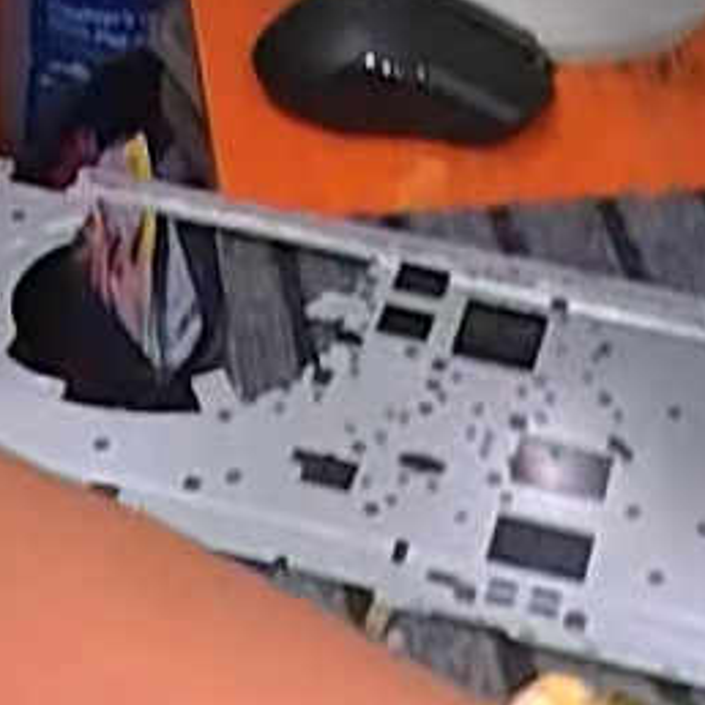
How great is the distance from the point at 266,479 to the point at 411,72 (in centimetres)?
17.1

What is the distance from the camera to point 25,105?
79.2cm

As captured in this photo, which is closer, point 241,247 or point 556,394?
point 556,394

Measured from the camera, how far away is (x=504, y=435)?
441mm

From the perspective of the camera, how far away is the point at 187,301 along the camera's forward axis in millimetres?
675

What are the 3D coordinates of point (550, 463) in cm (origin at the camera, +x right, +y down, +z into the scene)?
(5.5, 3.0, 43.8)

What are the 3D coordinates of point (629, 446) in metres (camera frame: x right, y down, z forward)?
(0.077, 0.026, 0.440)

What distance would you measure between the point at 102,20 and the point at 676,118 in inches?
12.40

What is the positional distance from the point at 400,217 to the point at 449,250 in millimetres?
25

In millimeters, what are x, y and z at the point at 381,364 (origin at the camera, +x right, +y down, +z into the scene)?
(8, 4, 461)

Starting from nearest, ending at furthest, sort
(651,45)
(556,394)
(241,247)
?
(556,394) < (241,247) < (651,45)

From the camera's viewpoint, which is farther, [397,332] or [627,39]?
[627,39]

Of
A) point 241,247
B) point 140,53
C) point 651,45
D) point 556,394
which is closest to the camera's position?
point 556,394

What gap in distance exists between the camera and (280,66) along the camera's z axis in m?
0.562

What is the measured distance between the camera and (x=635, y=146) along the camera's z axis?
1.824 feet

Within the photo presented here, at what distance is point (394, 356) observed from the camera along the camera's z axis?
0.464 metres

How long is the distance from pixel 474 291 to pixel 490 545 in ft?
0.313

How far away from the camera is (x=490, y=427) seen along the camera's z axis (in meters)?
0.442

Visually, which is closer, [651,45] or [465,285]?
[465,285]

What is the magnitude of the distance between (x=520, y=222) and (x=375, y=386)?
0.093m

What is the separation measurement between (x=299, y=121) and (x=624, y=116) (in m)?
0.118

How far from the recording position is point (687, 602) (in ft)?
1.321

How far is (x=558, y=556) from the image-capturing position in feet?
1.351
